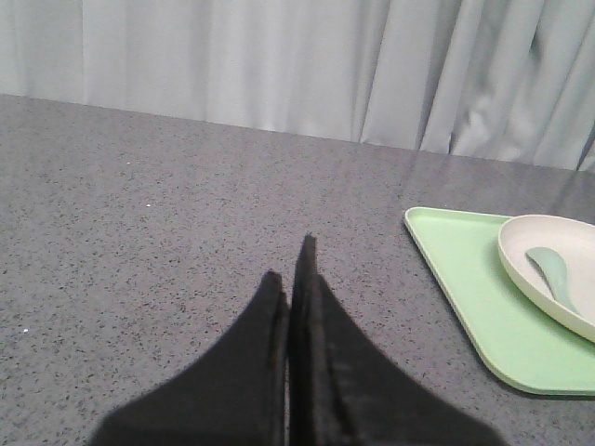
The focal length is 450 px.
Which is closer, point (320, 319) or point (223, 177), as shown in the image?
point (320, 319)

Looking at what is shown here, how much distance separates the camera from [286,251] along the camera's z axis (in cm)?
46.4

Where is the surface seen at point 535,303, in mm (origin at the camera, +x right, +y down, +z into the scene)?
(224, 96, 435)

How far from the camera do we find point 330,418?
6.3 cm

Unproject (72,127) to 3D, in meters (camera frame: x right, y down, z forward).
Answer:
(-0.311, -0.103, 0.634)

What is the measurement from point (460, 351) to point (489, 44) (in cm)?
55.1

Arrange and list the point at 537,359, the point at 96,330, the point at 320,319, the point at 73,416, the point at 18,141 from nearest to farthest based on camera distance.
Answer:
the point at 320,319
the point at 73,416
the point at 96,330
the point at 537,359
the point at 18,141

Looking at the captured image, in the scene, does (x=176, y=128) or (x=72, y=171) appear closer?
(x=72, y=171)

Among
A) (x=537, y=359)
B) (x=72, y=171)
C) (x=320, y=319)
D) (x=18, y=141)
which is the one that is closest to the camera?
(x=320, y=319)

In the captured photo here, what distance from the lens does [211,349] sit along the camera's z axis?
76 millimetres

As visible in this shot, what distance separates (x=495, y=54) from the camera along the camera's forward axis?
0.746 metres

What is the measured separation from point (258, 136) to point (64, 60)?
0.304 meters

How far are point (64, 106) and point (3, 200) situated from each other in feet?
0.937

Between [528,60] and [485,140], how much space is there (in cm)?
14.3

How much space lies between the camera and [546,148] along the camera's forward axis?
2.735 ft

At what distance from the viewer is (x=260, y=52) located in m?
0.703

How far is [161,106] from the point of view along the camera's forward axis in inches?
28.67

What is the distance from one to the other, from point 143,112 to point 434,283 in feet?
1.708

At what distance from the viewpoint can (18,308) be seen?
33.8cm

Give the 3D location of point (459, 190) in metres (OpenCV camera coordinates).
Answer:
(0.241, -0.017, 0.683)

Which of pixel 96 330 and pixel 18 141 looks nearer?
pixel 96 330

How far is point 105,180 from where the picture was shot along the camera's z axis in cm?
52.4

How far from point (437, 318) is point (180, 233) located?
258 mm
